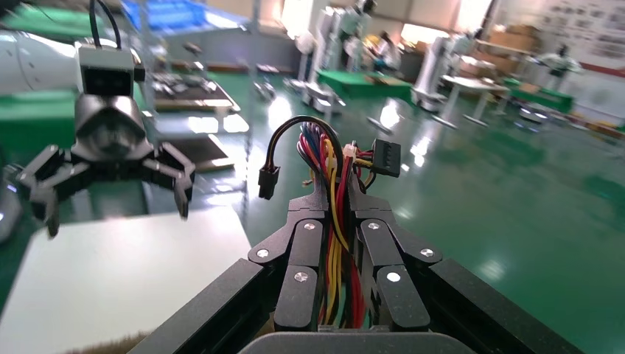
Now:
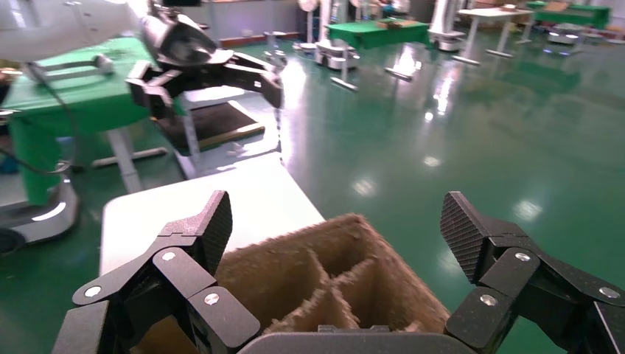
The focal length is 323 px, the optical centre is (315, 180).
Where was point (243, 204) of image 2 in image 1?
[184, 252]
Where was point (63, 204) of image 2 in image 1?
[2, 214]
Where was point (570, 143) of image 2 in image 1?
[530, 217]
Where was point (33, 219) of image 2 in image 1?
out of view
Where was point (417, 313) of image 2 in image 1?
out of view
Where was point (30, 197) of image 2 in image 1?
out of view
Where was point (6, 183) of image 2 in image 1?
out of view
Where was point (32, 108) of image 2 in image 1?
out of view
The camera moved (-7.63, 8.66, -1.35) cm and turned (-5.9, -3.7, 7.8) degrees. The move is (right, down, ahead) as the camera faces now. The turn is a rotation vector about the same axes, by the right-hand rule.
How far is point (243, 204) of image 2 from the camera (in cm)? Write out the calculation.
In image 1: (184, 252)
Lens distortion: small
With the camera's turn undone = (184, 252) rotated by (5.9, 3.7, -7.8) degrees = (218, 232)
Shift in y = 232 - 204 = 28 px
Pixels from centre = 232 - 180 = 52 px
Depth = (focal length * move down - pixels from centre * move ahead) / shift = (323 * 8.66 - 52 * (-1.35)) / 28 = (2797.18 - (-70.2)) / 28 = 2867.38 / 28 = 102.4 cm
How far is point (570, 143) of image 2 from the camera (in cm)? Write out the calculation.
In image 1: (530, 217)
Lens distortion: small
With the camera's turn undone = (530, 217) rotated by (5.9, 3.7, -7.8) degrees = (562, 152)
Shift in y = 152 - 143 = 9 px, too small to triangulate
Depth: about 274.1 cm
